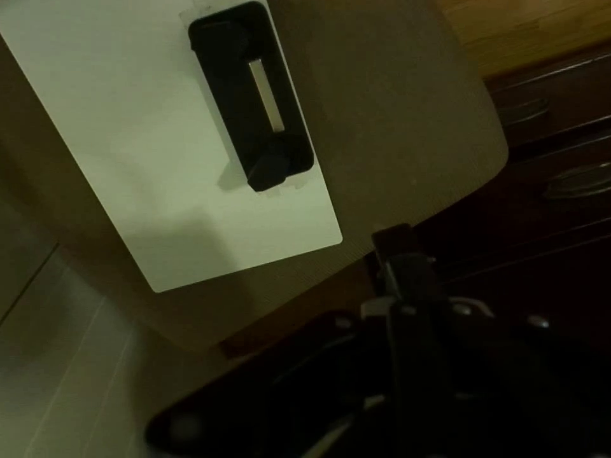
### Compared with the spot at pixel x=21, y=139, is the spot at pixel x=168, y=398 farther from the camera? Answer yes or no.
yes

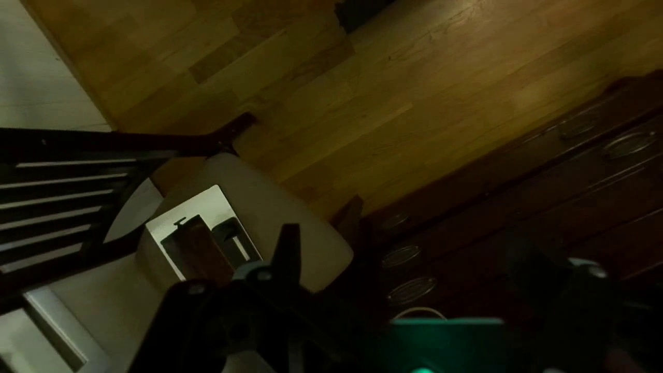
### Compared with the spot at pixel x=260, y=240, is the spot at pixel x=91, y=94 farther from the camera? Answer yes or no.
yes

